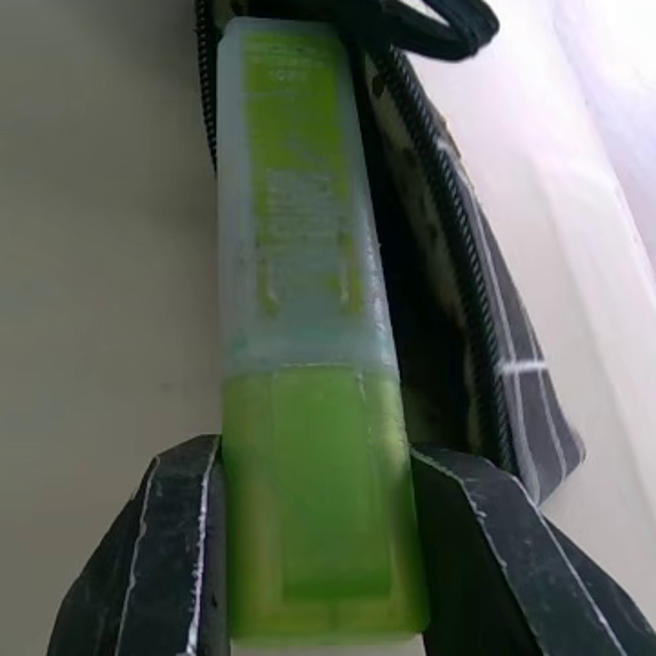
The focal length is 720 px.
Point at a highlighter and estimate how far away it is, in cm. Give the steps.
Position in the image: (313, 329)
Endpoints: (222, 332), (389, 324)
Apparent span = √((389 − 222)² + (332 − 324)²) = 167 px
True span ≈ 2.4 cm
Distance from the camera = focal length × true span ÷ apparent span = 720 × 2.4 ÷ 167 = 10.3 cm
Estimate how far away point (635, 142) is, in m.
0.337
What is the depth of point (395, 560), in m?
0.085
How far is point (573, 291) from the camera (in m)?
0.265
